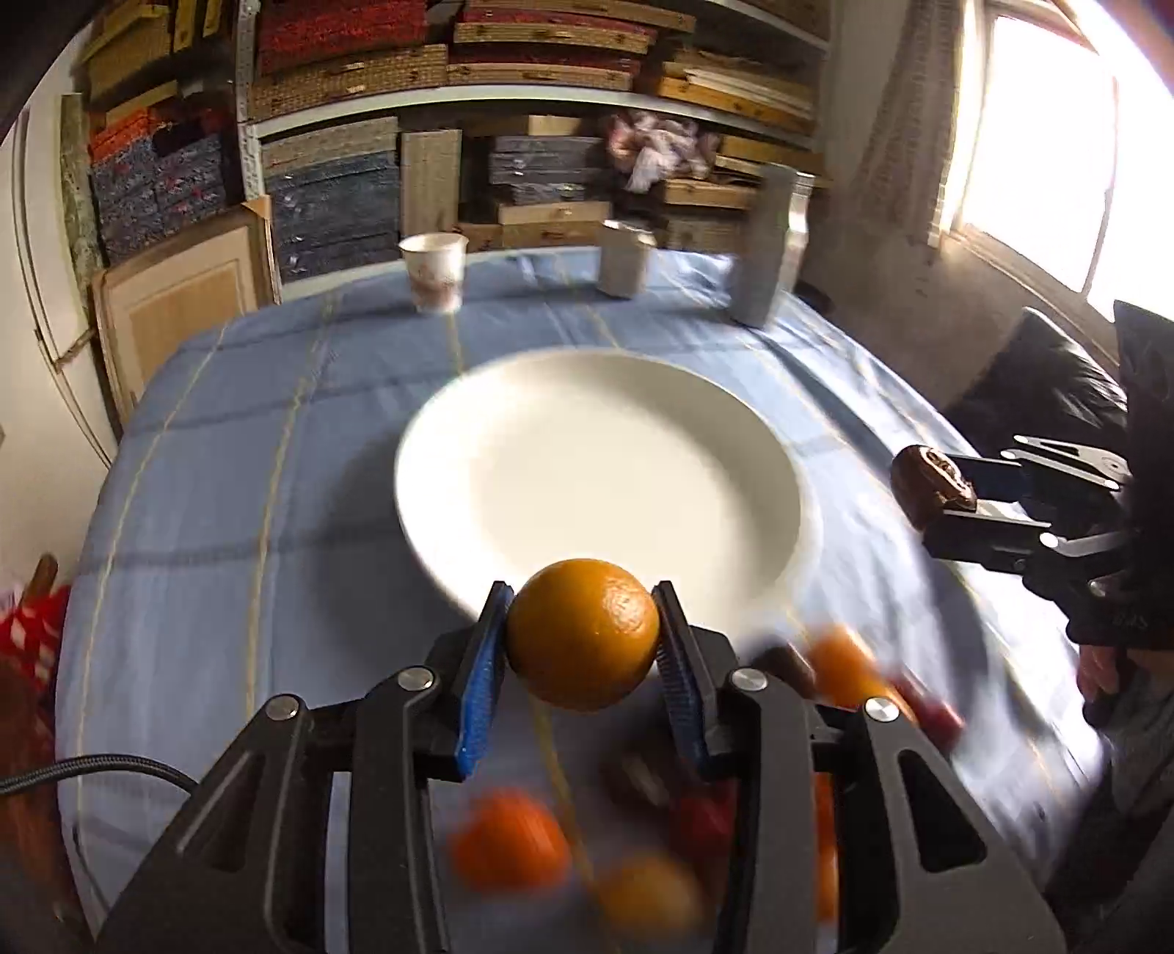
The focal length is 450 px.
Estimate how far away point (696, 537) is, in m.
0.272
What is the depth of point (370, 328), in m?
0.443
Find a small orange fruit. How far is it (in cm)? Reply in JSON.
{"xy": [580, 624], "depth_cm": 8.9}
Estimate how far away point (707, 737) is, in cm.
6.7
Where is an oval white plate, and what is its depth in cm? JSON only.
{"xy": [540, 459], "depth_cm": 30.6}
